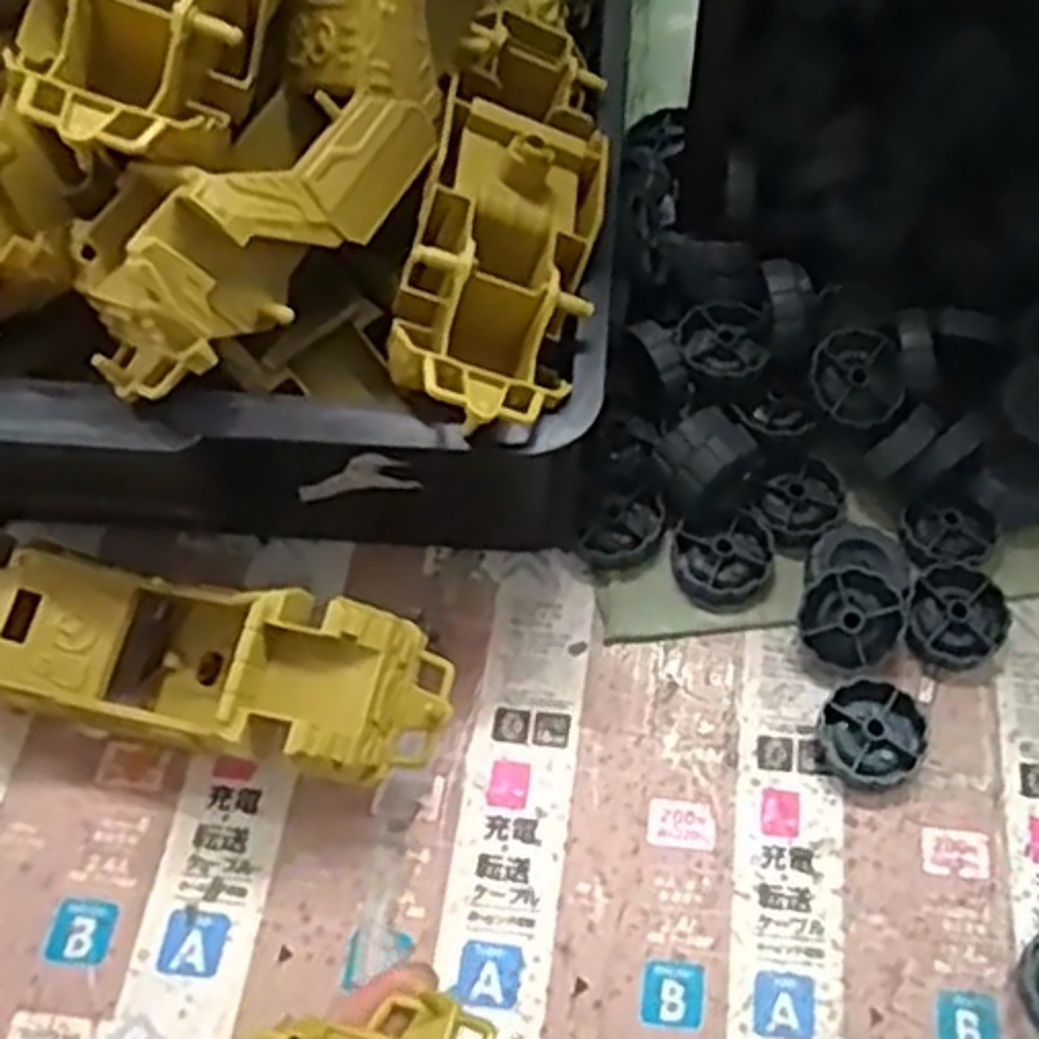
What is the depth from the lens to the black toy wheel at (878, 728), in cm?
41.4
